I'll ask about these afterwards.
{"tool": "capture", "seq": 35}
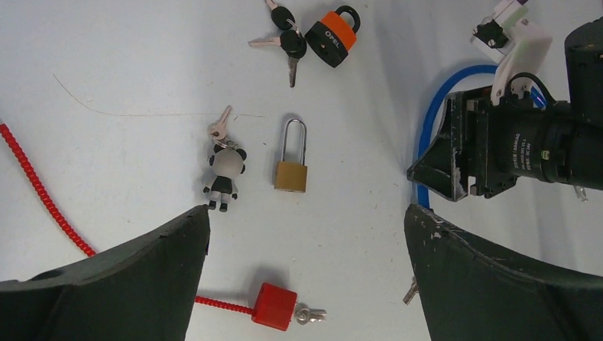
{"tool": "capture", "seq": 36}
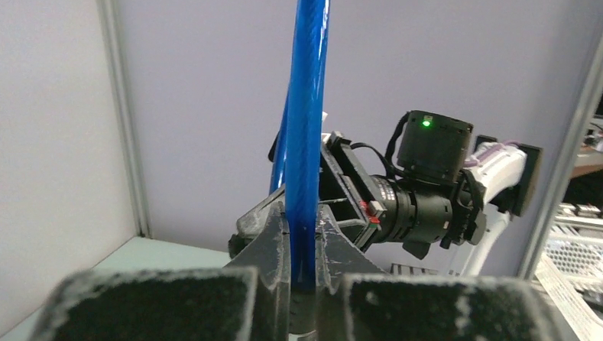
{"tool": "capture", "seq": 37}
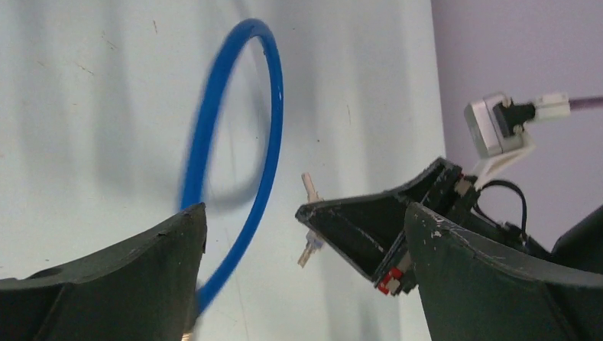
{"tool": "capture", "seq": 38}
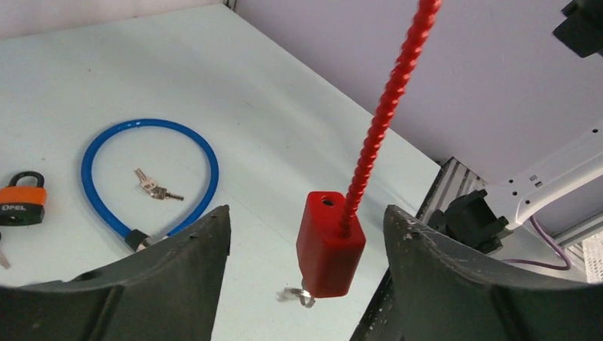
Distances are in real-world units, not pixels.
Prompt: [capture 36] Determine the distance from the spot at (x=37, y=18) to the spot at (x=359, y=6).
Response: 616 millimetres.

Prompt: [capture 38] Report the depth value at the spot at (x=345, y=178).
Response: 616 millimetres.

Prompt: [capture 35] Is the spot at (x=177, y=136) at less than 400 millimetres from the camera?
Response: Yes.

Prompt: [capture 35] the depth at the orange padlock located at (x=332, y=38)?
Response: 329 millimetres.

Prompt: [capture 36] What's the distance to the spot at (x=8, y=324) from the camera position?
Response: 640 millimetres.

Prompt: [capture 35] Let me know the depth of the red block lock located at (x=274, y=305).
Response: 282 millimetres.

